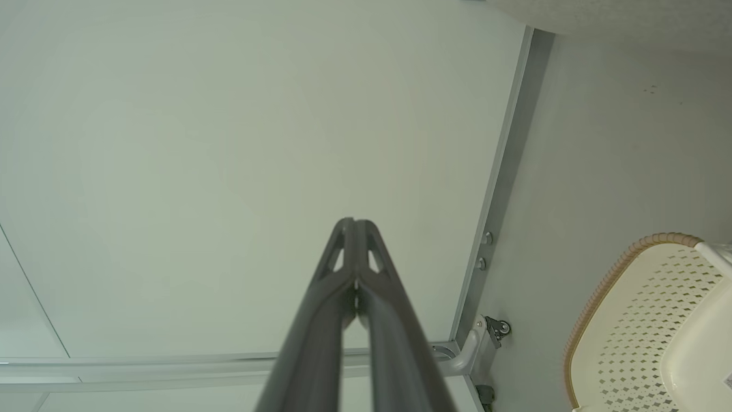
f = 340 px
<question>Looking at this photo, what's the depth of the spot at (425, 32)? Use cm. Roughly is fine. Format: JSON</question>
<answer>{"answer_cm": 62}</answer>
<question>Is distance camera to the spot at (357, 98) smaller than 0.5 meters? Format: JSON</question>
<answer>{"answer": false}</answer>
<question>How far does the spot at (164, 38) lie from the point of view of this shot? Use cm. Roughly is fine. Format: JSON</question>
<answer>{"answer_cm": 56}</answer>
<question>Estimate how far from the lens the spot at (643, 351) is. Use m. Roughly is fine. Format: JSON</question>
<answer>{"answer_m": 0.44}</answer>
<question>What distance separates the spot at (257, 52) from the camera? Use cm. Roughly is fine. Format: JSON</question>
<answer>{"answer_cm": 60}</answer>
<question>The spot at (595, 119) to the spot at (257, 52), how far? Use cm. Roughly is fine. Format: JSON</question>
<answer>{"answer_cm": 60}</answer>
